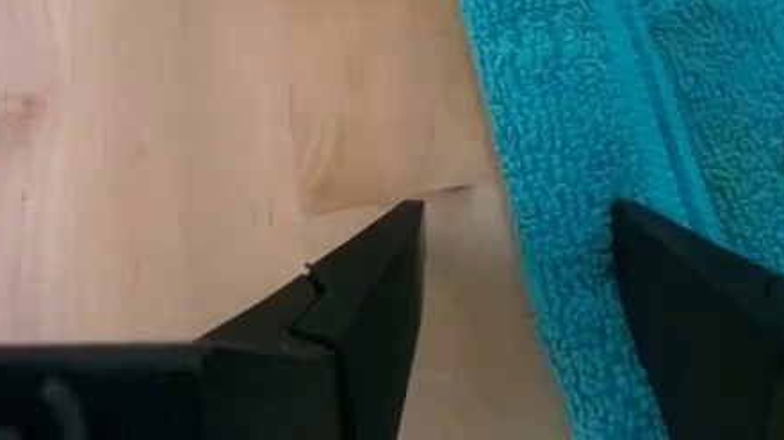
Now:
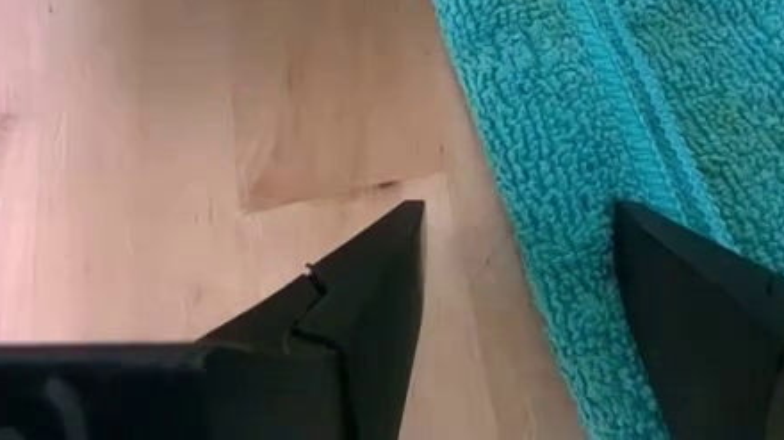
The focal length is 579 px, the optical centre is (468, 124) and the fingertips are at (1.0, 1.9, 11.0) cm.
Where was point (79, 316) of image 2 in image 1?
[128, 318]
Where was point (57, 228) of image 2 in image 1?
[99, 226]
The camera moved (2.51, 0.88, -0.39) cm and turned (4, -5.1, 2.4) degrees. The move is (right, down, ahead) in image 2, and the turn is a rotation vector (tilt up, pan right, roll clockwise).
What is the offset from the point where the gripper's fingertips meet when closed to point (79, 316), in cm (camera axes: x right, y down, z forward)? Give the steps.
Match in image 1: (128, 318)
Lens distortion: small
With the camera's turn undone = (128, 318) rotated by (-4, 5.1, -2.4) degrees = (195, 367)
Shift in x = 195 - 79 = 116 px
Pixels from centre = 195 - 468 = -273 px
Depth = (focal length * move right - pixels from centre * move ahead) / shift = (579 * 2.51 - (-273) * (-0.39)) / 116 = (1453.29 - 106.47) / 116 = 1346.82 / 116 = 11.6 cm
Right of the camera = (x - centre x) * depth / focal length = (79 - 468) * 11.6 / 579 = -7.8 cm
Down from the camera = (y - centre y) * depth / focal length = (316 - 124) * 11.6 / 579 = 3.8 cm
From the fingertips = (right, down, depth) - fingertips = (-7.8, 3.8, 11.6) - (1.0, 1.9, 11.0) = (-8.8, 1.9, 0.6) cm
Would closing now pinch that exact spot? no
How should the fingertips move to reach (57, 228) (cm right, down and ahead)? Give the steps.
Match in image 1: (99, 226)
Lens distortion: small
With the camera's turn undone = (99, 226) rotated by (-4, 5.1, -2.4) degrees = (168, 276)
Shift in x = 168 - 57 = 111 px
Pixels from centre = 168 - 468 = -300 px
Depth = (focal length * move right - pixels from centre * move ahead) / shift = (579 * 2.51 - (-300) * (-0.39)) / 111 = (1453.29 - 117) / 111 = 1336.29 / 111 = 12.0 cm
Right of the camera = (x - centre x) * depth / focal length = (57 - 468) * 12.0 / 579 = -8.5 cm
Down from the camera = (y - centre y) * depth / focal length = (228 - 124) * 12.0 / 579 = 2.2 cm
From the fingertips = (right, down, depth) - fingertips = (-8.5, 2.2, 12.0) - (1.0, 1.9, 11.0) = (-9.5, 0.3, 1.0) cm
Would closing now pinch that exact spot? no
